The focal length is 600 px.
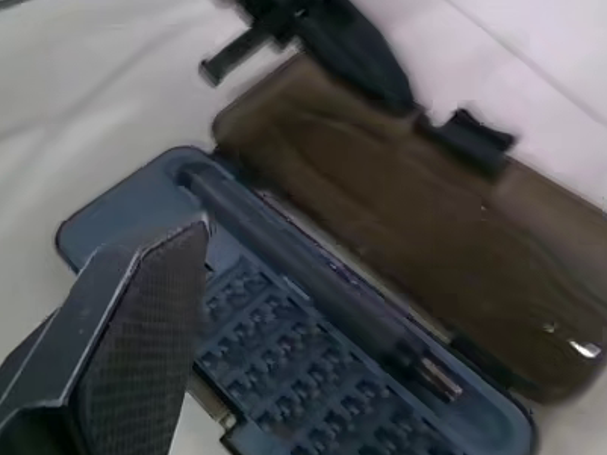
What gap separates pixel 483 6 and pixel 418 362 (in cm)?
24.3

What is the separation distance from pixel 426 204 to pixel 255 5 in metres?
0.12

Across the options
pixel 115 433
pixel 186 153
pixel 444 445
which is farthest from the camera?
pixel 186 153

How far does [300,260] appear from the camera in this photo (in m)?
0.25

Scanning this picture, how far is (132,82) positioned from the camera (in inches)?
13.33

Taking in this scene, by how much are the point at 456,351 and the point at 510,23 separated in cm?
21.8

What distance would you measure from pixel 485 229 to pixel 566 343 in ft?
0.19

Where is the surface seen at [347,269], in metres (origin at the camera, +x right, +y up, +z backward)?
(0.018, -0.017, -0.247)

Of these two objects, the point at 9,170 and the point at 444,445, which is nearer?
the point at 444,445

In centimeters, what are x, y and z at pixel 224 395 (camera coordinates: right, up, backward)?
(-2.9, -6.1, -22.4)

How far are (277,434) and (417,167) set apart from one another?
5.32 inches

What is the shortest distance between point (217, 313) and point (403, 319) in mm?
73

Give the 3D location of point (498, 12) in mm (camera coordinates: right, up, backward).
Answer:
(120, 132, -357)

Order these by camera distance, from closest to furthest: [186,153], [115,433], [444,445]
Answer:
[115,433] → [444,445] → [186,153]

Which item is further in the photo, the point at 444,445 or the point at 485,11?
the point at 485,11

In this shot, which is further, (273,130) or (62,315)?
(273,130)

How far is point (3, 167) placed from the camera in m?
0.31

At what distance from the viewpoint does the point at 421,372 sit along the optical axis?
0.22 m

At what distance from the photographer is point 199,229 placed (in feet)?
0.32

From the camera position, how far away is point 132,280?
0.07 meters

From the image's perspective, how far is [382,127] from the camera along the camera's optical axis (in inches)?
11.43

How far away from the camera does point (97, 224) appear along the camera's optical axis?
26.7cm

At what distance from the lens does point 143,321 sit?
0.07 m
